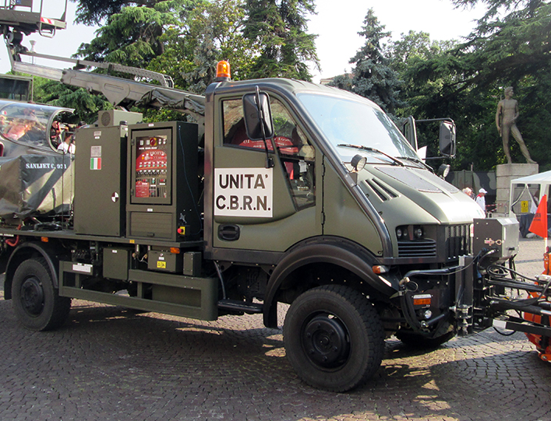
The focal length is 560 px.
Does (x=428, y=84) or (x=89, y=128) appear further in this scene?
(x=428, y=84)

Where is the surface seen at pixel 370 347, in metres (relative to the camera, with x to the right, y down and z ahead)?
(0.77, 1.11, 4.53)

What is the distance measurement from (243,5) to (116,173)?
2382 centimetres

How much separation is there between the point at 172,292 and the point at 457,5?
32.6 metres

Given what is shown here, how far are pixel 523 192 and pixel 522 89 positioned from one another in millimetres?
13011

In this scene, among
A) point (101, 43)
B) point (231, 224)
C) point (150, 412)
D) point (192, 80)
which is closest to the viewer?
point (150, 412)

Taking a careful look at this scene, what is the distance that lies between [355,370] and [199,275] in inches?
75.0

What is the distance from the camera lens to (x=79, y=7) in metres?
43.9

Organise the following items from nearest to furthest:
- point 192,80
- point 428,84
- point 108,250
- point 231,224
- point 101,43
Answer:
point 231,224 < point 108,250 < point 192,80 < point 428,84 < point 101,43

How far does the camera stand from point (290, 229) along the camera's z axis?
504cm

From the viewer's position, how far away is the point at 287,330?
500 centimetres

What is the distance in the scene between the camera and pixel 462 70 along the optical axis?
105 ft

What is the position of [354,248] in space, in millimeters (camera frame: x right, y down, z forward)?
(659, 315, 4605)

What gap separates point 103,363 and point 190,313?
41.9 inches

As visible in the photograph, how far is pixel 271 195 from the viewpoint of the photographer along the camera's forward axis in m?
5.15

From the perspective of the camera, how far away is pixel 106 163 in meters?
6.47

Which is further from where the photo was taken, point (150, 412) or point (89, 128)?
point (89, 128)

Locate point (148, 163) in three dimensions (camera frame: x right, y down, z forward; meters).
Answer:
(-1.37, -0.51, 6.09)

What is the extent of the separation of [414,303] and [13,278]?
5566 millimetres

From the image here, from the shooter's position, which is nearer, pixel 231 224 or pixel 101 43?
pixel 231 224

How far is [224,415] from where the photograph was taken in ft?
14.4

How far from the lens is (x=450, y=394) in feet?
15.7

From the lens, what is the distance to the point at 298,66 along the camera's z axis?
28.0 m
